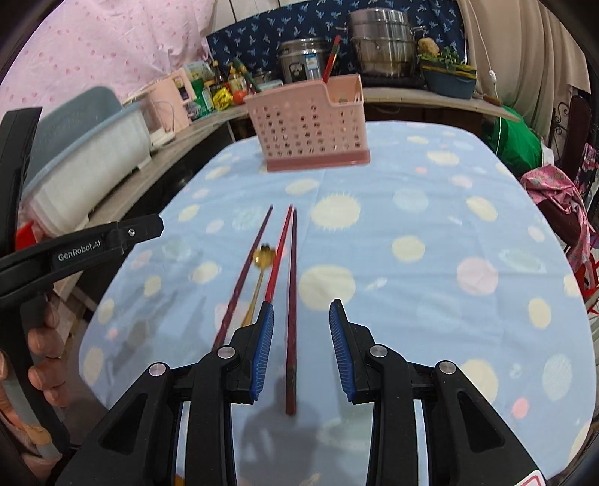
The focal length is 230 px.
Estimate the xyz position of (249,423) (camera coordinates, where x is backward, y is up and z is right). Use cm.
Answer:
(-14.1, -13.5, -4.1)

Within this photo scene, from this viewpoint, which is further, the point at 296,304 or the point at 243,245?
the point at 243,245

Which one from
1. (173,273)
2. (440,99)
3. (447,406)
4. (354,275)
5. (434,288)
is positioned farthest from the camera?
(440,99)

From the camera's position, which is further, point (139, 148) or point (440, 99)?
point (440, 99)

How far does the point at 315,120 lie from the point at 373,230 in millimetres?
196

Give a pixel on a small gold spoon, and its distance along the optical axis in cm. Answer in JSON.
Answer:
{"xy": [263, 257], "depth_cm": 25.0}

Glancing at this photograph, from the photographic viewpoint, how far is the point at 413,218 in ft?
0.807

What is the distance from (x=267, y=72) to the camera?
3.149 ft

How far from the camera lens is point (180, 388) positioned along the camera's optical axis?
0.202ft

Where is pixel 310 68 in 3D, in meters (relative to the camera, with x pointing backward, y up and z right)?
(-0.781, 0.797, 0.040)

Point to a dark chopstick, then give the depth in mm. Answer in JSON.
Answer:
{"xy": [291, 317], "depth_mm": 200}

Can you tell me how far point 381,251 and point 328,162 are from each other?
206 mm

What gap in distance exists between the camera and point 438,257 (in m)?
0.204

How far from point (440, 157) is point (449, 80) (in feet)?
1.855

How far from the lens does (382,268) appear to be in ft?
0.702

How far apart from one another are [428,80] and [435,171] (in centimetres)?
68.1

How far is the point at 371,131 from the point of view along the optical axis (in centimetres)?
45.6

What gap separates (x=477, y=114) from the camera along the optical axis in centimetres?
57.9

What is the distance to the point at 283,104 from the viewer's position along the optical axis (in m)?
0.301
